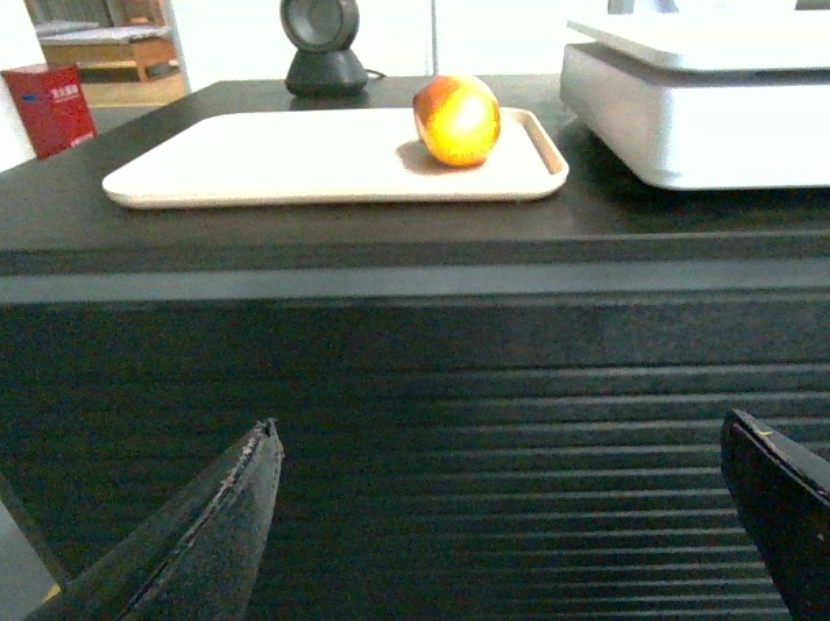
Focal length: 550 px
[INFO] the scale at (724, 130) horizontal side vs hand: Right
[INFO] gripper approach offset of the scale at (724, 130): 22.2 centimetres
[INFO] the mango at (455, 121) distance from lens: 37.0 centimetres
